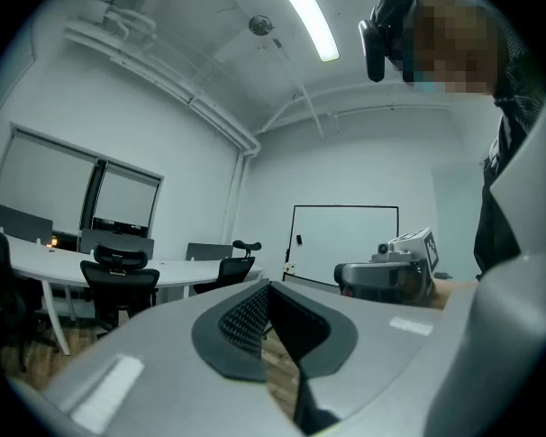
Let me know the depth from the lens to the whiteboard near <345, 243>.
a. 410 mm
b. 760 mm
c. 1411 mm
c. 1411 mm
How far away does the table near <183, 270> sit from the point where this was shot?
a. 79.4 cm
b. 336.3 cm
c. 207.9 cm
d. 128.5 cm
d. 128.5 cm
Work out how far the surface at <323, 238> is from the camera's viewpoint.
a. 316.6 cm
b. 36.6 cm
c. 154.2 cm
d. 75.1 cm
c. 154.2 cm
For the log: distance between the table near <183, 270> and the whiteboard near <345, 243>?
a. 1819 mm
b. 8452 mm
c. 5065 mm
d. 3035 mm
a. 1819 mm
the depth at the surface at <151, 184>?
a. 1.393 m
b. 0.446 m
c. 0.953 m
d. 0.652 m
a. 1.393 m
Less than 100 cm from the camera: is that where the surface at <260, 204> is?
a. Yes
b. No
b. No
